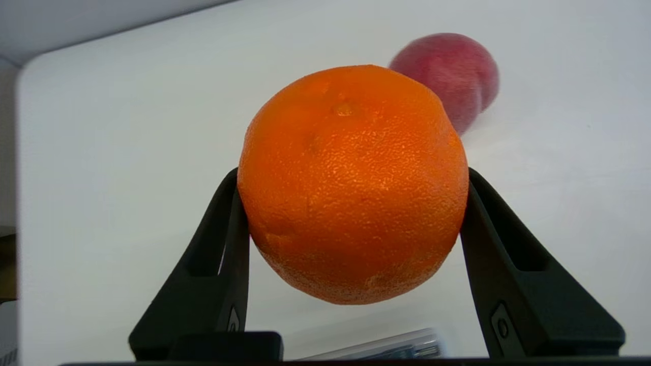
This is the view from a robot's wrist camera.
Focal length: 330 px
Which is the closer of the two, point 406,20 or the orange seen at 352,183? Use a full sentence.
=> From the camera's viewpoint, the closer of point 406,20 and the orange seen at 352,183 is the orange seen at 352,183.
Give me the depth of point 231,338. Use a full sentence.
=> Seen from the camera, point 231,338 lies at a depth of 0.062 m.
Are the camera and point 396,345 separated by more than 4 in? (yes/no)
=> Yes.
